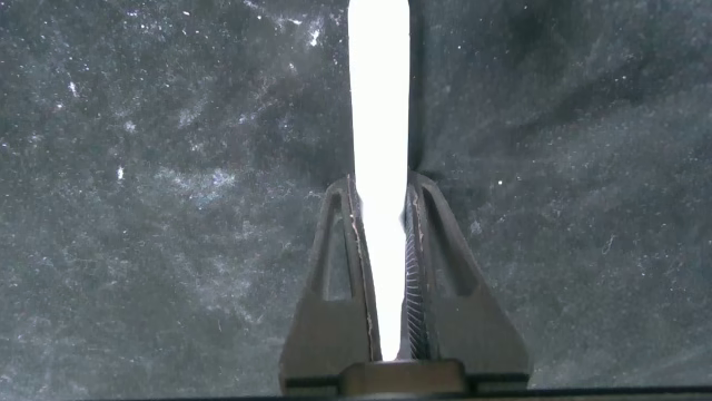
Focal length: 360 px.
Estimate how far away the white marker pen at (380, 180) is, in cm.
10.1
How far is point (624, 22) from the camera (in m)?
0.095
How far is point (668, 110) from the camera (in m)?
0.106
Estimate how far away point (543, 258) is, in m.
0.130
